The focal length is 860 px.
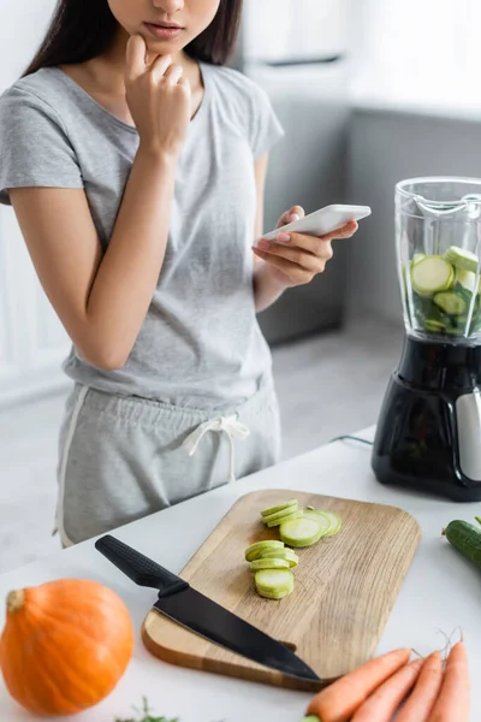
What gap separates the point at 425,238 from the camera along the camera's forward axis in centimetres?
109

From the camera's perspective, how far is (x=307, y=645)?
75 cm

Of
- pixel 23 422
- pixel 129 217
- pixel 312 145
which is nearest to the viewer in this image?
pixel 129 217

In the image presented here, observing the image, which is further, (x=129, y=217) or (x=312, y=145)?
(x=312, y=145)

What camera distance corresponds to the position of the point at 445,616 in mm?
816

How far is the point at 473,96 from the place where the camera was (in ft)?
10.9

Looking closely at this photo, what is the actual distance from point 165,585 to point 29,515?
1618mm

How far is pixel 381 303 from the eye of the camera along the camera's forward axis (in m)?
3.74

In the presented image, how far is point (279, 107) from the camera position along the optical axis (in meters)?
3.29

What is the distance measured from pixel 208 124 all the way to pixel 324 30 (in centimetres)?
245

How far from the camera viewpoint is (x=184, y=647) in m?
0.74

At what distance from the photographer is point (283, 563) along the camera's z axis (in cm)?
84

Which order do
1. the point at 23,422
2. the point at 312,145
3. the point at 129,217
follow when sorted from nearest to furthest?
the point at 129,217, the point at 23,422, the point at 312,145

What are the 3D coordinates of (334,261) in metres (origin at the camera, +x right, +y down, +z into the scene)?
(0.41, -0.43, 3.69)

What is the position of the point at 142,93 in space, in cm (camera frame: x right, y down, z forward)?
(-11, -30, 98)

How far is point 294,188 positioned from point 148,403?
96.8 inches

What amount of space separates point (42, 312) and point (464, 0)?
6.39ft

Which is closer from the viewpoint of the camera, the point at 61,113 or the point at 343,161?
the point at 61,113

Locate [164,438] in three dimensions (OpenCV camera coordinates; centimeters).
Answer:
(-10, 10, 112)

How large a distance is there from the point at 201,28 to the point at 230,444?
53cm

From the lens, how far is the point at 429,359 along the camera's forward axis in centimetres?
105

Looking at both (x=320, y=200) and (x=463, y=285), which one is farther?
(x=320, y=200)

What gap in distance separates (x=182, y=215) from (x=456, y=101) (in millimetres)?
2547
